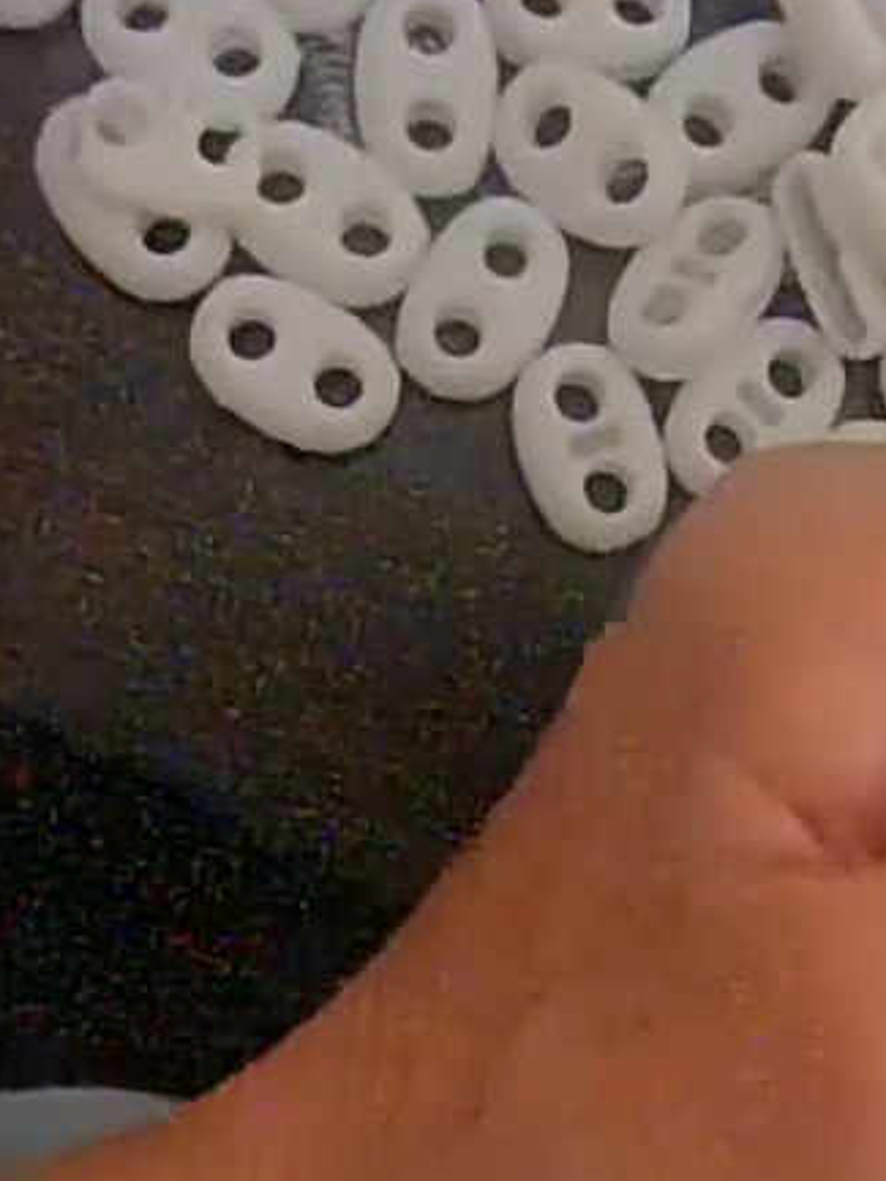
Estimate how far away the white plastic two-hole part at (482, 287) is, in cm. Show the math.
Opposite edges: (535, 208), (433, 396)
Actual span ≈ 2.3 cm
Apparent span = √((535 − 433)² + (396 − 208)²) = 214 px
Focal length ≈ 1650 px
Distance = focal length × actual span / apparent span = 1650 × 2.3 / 214 = 17.7 cm
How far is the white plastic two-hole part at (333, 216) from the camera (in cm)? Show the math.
Opposite edges: (256, 179), (423, 256)
Actual span ≈ 1.9 cm
Apparent span = √((423 − 256)² + (256 − 179)²) = 184 px
Distance = focal length × actual span / apparent span = 1650 × 1.9 / 184 = 17.0 cm
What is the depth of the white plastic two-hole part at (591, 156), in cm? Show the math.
Opposite edges: (507, 86), (672, 219)
Actual span ≈ 2.3 cm
Apparent span = √((672 − 507)² + (219 − 86)²) = 212 px
Distance = focal length × actual span / apparent span = 1650 × 2.3 / 212 = 17.9 cm
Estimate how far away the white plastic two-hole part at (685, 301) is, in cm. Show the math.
Opposite edges: (615, 352), (771, 212)
Actual span ≈ 2.3 cm
Apparent span = √((771 − 615)² + (352 − 212)²) = 210 px
Distance = focal length × actual span / apparent span = 1650 × 2.3 / 210 = 18.1 cm
